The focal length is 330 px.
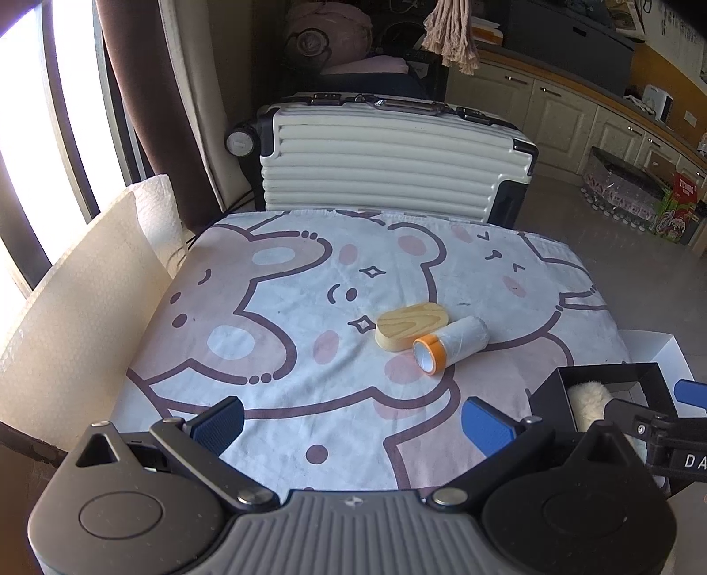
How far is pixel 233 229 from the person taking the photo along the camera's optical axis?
0.536 metres

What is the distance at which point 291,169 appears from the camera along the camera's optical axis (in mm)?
512

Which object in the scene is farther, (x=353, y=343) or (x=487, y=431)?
(x=353, y=343)

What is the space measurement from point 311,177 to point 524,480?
0.556 metres

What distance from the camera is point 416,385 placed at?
35.6cm

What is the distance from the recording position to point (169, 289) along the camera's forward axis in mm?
458

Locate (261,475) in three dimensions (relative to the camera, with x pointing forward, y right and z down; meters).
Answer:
(0.287, -0.088, 0.147)

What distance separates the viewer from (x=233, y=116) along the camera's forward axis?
494 millimetres

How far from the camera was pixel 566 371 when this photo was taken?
0.962ft

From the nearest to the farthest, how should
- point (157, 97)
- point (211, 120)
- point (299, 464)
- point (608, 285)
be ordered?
1. point (299, 464)
2. point (157, 97)
3. point (211, 120)
4. point (608, 285)

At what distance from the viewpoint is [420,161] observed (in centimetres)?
49.6

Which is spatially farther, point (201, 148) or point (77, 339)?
point (201, 148)

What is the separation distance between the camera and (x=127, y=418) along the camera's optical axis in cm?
31.9

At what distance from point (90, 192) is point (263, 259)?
31.6 cm

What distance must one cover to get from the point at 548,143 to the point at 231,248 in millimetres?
1416

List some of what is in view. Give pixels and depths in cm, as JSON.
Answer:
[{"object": "black box", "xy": [601, 375], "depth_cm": 30.6}, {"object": "wooden oval box", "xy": [413, 327], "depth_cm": 38.2}, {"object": "bear-print cloth", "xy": [283, 310], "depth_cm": 42.1}, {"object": "white ribbed suitcase", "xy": [388, 159], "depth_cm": 49.7}]

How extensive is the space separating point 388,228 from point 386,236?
0.81 inches

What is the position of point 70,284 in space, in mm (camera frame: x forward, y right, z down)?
(292, -345, -47)
